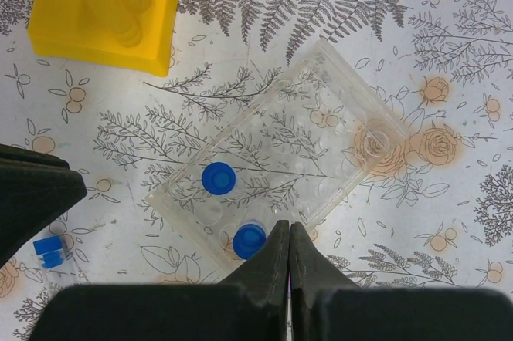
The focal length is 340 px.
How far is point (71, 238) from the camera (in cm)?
20.1
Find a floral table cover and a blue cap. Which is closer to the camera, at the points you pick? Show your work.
Floral table cover: pixel (480, 210), depth ≈ 23.3 cm
Blue cap: pixel (219, 177), depth ≈ 12.7 cm
Depths: 12.7 < 23.3
Answer: blue cap
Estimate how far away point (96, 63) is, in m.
0.206
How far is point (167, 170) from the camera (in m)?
0.209
